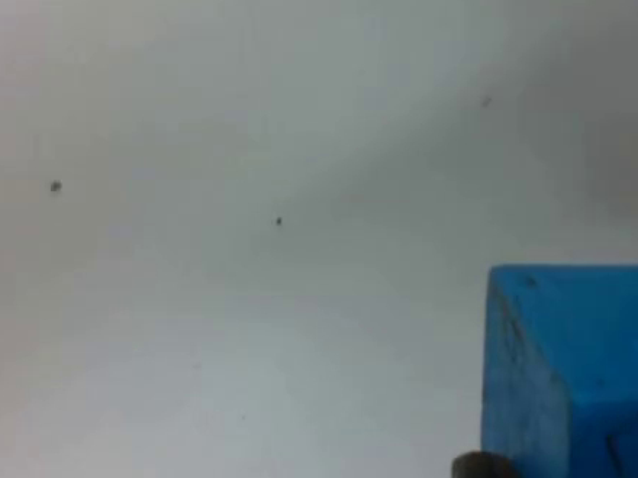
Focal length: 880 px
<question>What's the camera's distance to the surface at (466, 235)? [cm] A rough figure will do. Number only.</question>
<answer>27</answer>
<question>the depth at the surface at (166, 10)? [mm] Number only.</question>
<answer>270</answer>
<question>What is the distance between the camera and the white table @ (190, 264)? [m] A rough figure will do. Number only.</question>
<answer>0.27</answer>
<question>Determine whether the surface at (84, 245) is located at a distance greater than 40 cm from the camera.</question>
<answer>No.</answer>
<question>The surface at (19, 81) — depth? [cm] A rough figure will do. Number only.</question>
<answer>27</answer>
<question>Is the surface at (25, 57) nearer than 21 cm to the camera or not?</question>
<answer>No.</answer>
